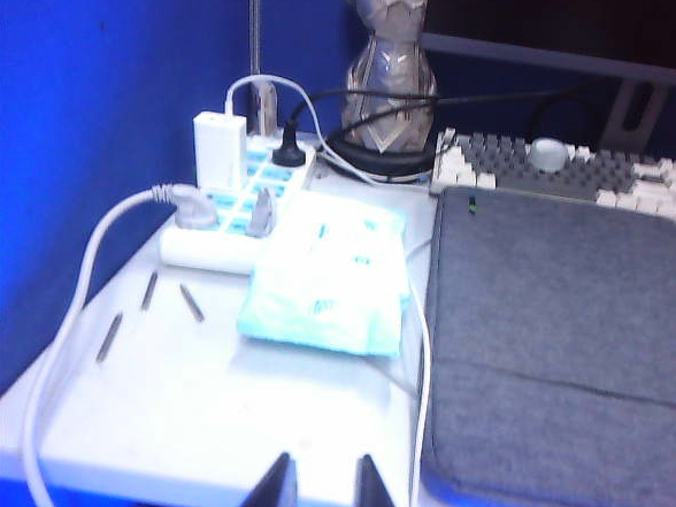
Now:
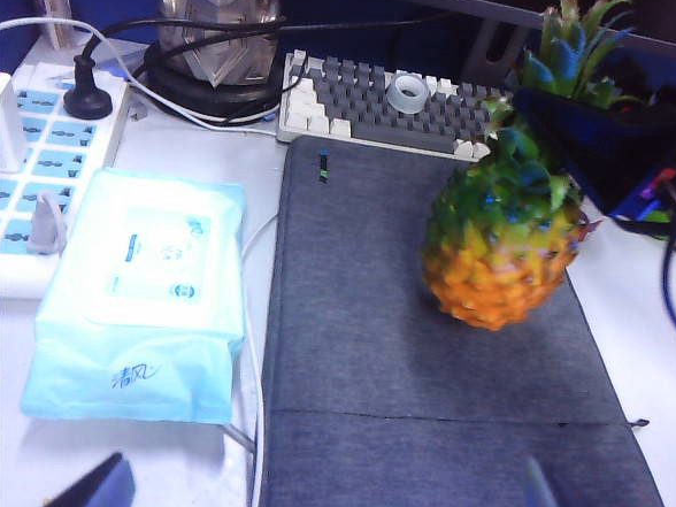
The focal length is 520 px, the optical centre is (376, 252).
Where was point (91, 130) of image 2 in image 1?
[290, 173]
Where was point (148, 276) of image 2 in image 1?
[335, 248]
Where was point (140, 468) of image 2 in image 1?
[320, 393]
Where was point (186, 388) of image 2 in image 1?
[364, 324]
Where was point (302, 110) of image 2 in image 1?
[453, 167]
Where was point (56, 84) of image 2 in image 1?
[266, 147]
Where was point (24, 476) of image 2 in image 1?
[230, 384]
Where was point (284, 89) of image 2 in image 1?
[437, 153]
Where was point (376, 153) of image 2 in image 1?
[519, 197]
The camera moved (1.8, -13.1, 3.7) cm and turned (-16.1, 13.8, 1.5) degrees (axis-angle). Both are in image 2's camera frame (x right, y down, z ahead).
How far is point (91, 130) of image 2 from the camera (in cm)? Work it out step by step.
Same point in image 1: (290, 173)
Lens distortion: small
With the camera's turn undone = (290, 173) rotated by (16.1, -13.8, -1.5) degrees = (133, 3)
Parallax in y = 3 − 130 = -127 px
Pixels from centre = 3 − 252 = -249 px
Depth = (focal length × move down − pixels from centre × move ahead) / parallax = (520 × (-13.1) − (-249) × 3.7) / (-127) = (-6812 − (-921.3)) / (-127) = -5890.7 / (-127) = 46.4 cm
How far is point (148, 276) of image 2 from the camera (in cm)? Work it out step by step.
Same point in image 1: (335, 248)
Lens distortion: small
With the camera's turn undone = (335, 248) rotated by (16.1, -13.8, -1.5) degrees = (196, 96)
Parallax in y = 96 − 276 = -180 px
Pixels from centre = 96 − 252 = -156 px
Depth = (focal length × move down − pixels from centre × move ahead) / parallax = (520 × (-13.1) − (-156) × 3.7) / (-180) = (-6812 − (-577.2)) / (-180) = -6234.8 / (-180) = 34.6 cm
